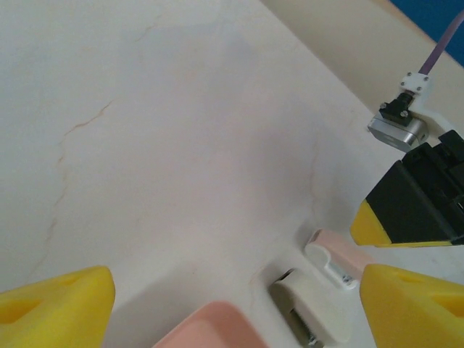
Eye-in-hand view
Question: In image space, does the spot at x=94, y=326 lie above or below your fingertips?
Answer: Below

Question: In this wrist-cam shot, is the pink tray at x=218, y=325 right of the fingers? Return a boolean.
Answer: False

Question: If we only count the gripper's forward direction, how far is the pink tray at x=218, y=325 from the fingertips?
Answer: 72 mm

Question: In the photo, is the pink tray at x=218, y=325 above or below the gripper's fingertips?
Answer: Below

